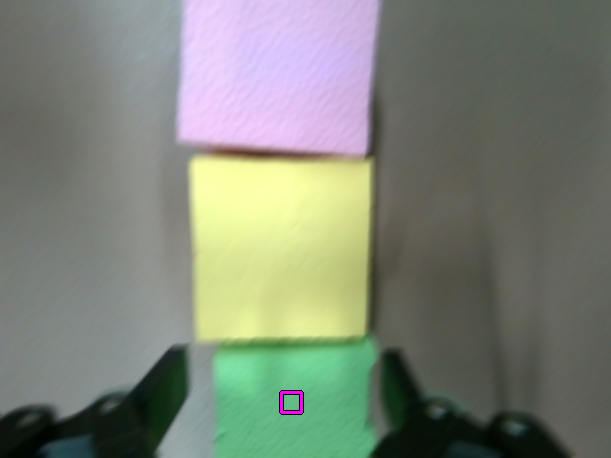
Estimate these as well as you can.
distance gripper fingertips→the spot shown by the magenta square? About 3.6 cm from the spot shown by the magenta square.
